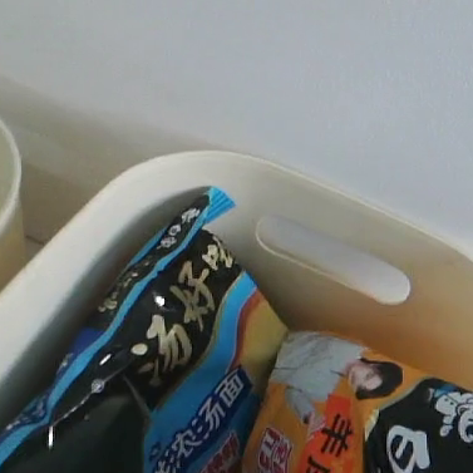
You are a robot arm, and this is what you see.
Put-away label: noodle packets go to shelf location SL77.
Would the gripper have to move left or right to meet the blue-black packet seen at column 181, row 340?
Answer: left
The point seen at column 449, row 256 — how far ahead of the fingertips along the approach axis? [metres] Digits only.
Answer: 0.131
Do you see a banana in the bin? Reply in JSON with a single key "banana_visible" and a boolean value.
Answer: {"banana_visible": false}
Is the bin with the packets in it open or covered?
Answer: Open at the top
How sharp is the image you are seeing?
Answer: Slightly soft and grainy
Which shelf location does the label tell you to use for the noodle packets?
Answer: The noodle packets go to shelf location SL77.
